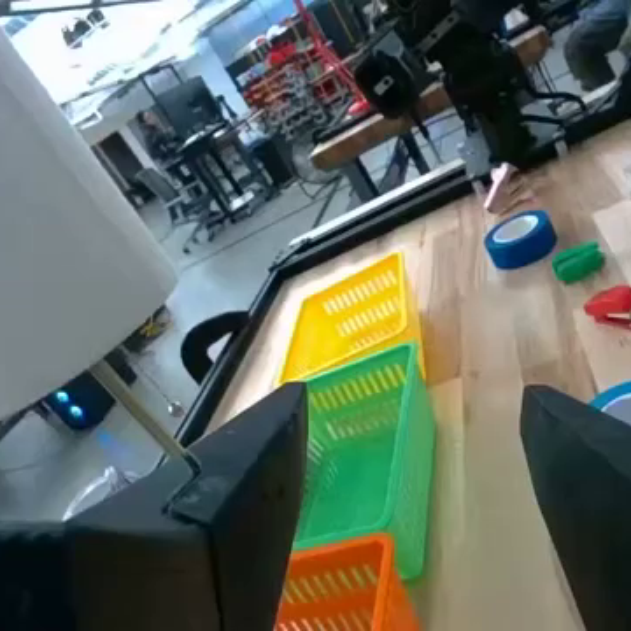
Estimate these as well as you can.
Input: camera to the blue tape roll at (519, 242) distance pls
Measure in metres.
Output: 0.499 metres
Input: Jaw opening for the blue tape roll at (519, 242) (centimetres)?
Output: 6.0 centimetres
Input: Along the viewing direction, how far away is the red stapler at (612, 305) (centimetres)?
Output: 37.1 centimetres
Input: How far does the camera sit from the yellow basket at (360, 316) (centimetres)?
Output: 54.9 centimetres
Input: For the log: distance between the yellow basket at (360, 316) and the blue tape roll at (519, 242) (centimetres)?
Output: 16.3 centimetres
